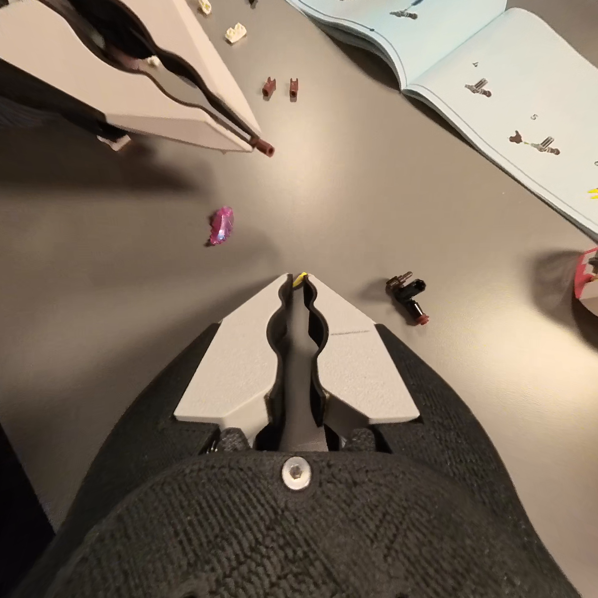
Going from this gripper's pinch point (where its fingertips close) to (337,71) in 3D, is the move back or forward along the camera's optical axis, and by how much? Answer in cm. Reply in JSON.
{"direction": "forward", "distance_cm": 4.3}

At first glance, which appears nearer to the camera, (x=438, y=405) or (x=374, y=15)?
(x=438, y=405)

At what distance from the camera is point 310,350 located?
0.15 m

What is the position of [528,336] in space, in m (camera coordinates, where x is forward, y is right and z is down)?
(0.147, 0.134, 0.022)

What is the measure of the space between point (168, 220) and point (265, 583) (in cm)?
17.8

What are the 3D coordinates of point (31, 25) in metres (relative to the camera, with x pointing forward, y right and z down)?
(0.096, -0.102, -0.104)

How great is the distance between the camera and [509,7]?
21.3cm

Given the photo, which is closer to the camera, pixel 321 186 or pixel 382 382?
pixel 382 382

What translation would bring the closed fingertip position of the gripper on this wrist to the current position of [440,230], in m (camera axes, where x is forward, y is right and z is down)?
(0.010, 0.092, -0.031)

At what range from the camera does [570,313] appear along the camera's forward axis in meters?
0.15

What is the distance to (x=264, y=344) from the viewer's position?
3.41 inches

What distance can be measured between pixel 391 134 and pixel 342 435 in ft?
0.66

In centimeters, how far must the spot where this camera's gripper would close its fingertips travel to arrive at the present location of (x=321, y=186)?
6.8

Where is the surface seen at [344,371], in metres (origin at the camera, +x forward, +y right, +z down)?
(0.077, 0.014, 0.022)

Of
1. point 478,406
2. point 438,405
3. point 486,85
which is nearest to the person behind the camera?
point 438,405

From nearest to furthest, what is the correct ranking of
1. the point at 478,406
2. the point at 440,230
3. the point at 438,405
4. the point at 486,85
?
1. the point at 438,405
2. the point at 478,406
3. the point at 440,230
4. the point at 486,85

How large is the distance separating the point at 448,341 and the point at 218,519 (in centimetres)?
14.5

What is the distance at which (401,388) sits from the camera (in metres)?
0.07

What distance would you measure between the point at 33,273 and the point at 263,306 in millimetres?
160

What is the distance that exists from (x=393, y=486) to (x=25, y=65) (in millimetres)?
188

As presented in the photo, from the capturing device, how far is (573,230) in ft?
0.54

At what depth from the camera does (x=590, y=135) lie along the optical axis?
17.9cm

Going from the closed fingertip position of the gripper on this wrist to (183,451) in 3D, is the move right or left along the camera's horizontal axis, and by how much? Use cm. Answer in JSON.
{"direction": "left", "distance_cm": 2.6}

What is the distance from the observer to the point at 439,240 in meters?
0.16

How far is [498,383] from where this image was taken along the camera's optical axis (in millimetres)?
141

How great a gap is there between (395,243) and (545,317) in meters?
0.10

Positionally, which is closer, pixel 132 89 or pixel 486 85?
pixel 132 89
